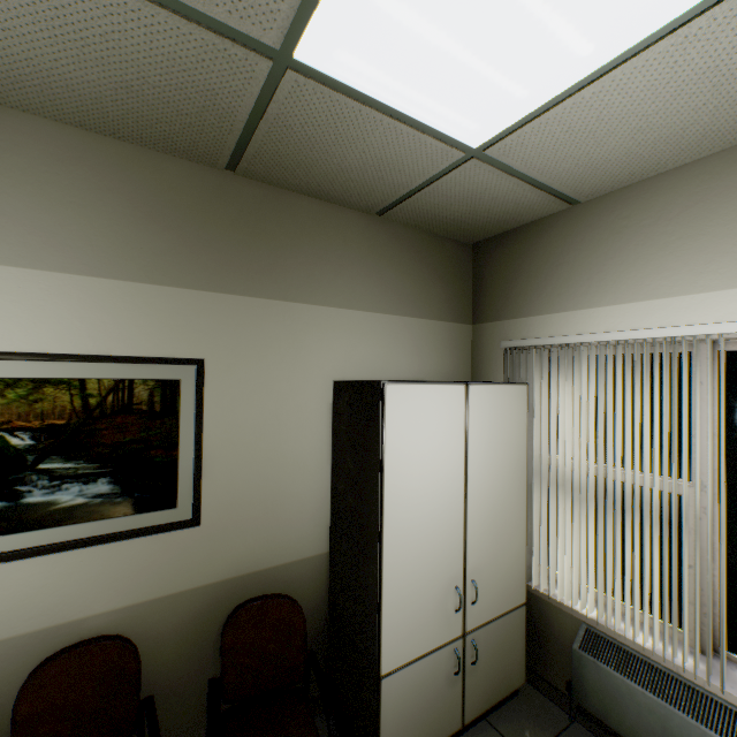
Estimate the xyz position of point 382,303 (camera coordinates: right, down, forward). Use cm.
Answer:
(10, -47, 265)

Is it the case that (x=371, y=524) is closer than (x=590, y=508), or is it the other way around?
(x=371, y=524)

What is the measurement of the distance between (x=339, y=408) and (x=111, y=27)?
186 cm

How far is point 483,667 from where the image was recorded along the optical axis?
2.26m

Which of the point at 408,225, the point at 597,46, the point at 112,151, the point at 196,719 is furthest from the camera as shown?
the point at 408,225

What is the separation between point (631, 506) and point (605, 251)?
1.56 metres

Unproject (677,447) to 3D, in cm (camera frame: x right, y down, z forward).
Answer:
(175, 45, 209)

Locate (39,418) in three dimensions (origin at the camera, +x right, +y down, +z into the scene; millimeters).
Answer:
(-1462, 223, 1639)

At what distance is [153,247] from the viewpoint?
1888mm

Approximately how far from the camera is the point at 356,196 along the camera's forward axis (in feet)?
7.66

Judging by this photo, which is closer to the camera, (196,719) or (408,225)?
(196,719)

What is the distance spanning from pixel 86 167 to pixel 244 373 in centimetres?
122

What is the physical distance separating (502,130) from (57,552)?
2.79 meters

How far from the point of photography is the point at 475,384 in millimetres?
2240

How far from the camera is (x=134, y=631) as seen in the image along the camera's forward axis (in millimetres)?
1831

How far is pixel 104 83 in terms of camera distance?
1.45 metres

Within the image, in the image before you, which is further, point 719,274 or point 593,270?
point 593,270

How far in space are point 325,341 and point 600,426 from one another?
1.76 meters

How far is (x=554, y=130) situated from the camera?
5.53 ft

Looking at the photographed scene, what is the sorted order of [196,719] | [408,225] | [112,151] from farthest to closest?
[408,225]
[196,719]
[112,151]

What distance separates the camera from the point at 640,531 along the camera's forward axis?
86.0 inches

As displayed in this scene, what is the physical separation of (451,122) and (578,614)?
111 inches

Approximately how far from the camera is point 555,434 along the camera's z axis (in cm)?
246
